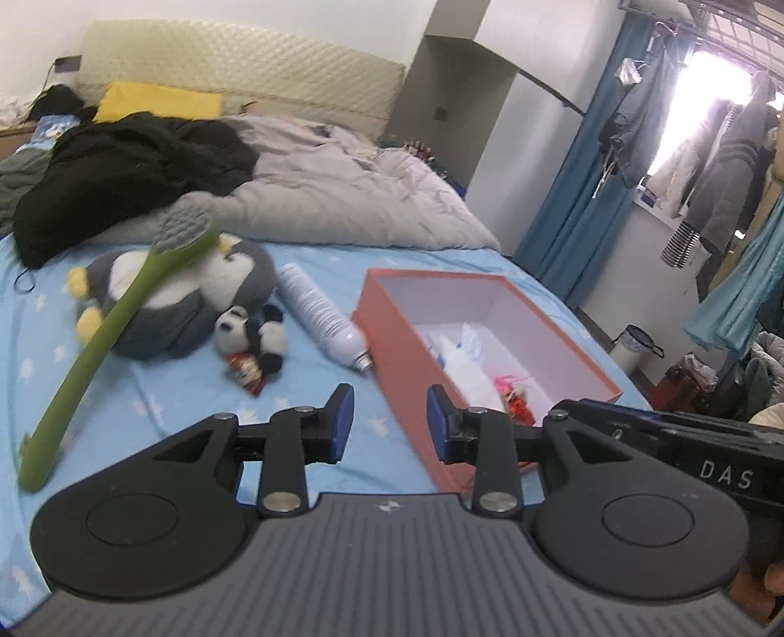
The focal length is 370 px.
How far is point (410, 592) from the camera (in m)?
0.040
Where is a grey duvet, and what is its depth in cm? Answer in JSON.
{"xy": [342, 195], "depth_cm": 82.9}
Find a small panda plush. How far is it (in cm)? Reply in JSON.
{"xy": [255, 337], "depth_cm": 47.4}
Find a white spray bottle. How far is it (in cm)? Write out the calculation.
Location: (319, 313)
Opposite edges: (307, 333), (338, 307)
Apparent span = √((338 - 307)² + (333 - 307)²) = 40 px
Actual span ≈ 6.5 cm
Distance from the camera = focal length × actual span / apparent span = 370 × 6.5 / 40 = 60.1 cm
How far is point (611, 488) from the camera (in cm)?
5.7
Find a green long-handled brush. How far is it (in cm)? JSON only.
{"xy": [122, 313], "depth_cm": 35.1}
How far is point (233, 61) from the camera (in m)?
1.429
